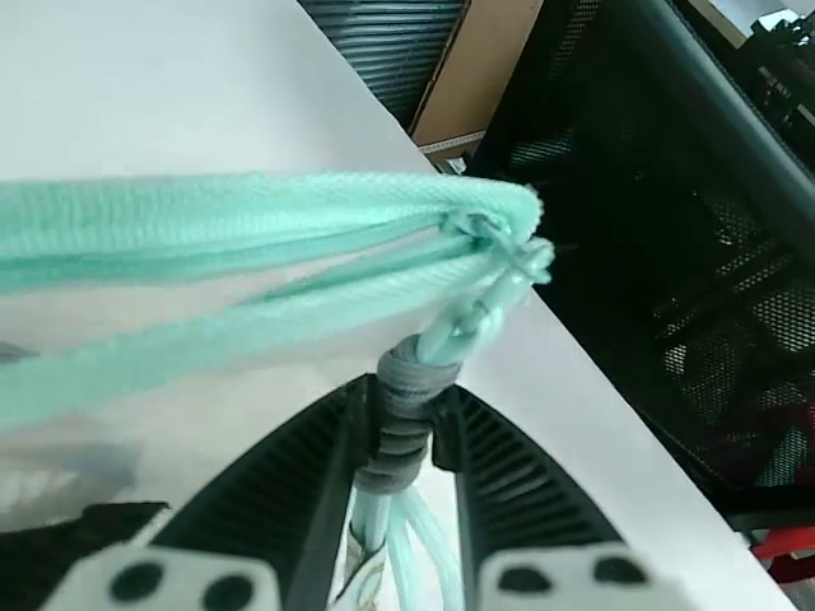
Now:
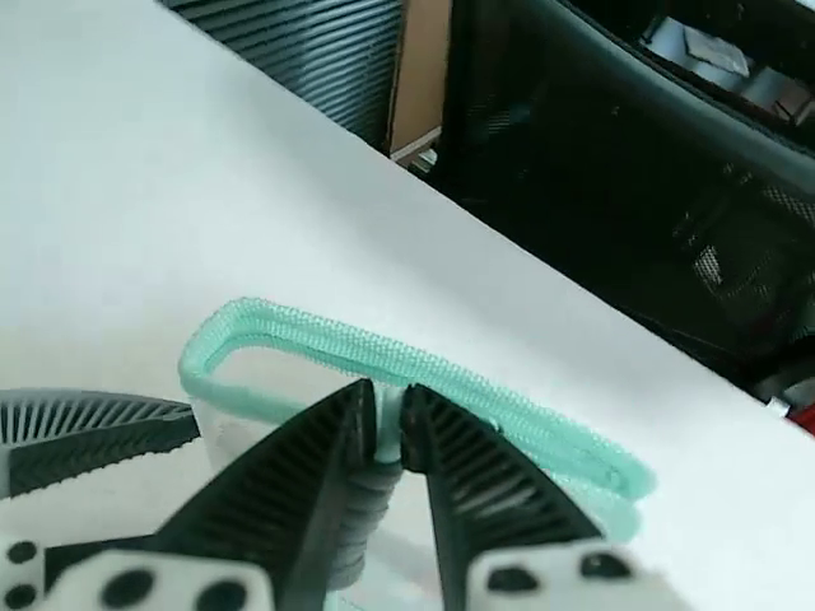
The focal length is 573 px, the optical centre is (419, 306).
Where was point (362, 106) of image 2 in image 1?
[392, 90]
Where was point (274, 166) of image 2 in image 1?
[292, 120]
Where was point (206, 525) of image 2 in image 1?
on the gripper
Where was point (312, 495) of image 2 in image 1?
on the gripper
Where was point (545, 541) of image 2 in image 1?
on the gripper
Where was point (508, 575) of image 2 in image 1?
on the gripper
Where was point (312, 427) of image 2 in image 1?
on the gripper
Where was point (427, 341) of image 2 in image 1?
hidden
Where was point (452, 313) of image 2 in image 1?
hidden
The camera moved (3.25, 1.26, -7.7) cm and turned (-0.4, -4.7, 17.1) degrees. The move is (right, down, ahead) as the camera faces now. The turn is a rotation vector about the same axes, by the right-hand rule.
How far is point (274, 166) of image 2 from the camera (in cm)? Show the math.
In image 1: (292, 120)
Lens distortion: small
With the camera's turn undone = (292, 120) rotated by (0.4, 4.7, -17.1) degrees = (291, 157)
Disparity in x = 291 - 274 = 17 px
Pixels from centre = 291 - 419 = -128 px
Depth = (focal length * move right - pixels from centre * move ahead) / disparity = (573 * 3.25 - (-128) * (-7.7)) / 17 = (1862.25 - 985.6) / 17 = 876.65 / 17 = 51.6 cm
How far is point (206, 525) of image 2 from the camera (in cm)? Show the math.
In image 1: it moves with the camera, so can't triangulate
Estimated depth ~ 8.5 cm
